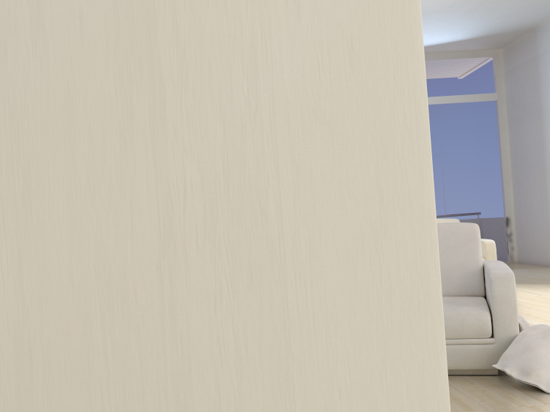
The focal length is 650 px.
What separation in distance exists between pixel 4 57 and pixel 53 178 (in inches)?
5.2

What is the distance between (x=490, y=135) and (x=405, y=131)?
36.0 ft

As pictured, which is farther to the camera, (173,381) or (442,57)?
(442,57)

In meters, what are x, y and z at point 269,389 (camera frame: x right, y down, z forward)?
(-0.01, 0.19, 0.66)

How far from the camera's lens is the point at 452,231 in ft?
14.1

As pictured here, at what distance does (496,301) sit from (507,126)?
8077mm

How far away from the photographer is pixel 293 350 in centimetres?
66

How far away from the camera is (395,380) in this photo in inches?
26.3

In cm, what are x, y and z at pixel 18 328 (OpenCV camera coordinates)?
(-26, 12, 64)

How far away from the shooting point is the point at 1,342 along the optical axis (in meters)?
0.64

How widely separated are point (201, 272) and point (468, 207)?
10.8 metres

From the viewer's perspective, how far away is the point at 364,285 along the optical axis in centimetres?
67

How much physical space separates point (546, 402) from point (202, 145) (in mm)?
2938

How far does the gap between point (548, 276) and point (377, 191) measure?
8.68 metres

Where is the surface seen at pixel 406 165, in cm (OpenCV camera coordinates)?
(14, -4, 68)

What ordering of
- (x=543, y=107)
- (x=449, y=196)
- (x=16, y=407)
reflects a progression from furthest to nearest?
(x=449, y=196), (x=543, y=107), (x=16, y=407)

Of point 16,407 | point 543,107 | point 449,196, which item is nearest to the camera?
point 16,407

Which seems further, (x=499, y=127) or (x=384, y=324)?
(x=499, y=127)

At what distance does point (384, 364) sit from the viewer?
67 cm

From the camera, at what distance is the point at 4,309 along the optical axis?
639mm

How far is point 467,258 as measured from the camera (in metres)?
4.21

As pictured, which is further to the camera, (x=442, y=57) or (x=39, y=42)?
(x=442, y=57)

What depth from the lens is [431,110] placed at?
11.0 metres
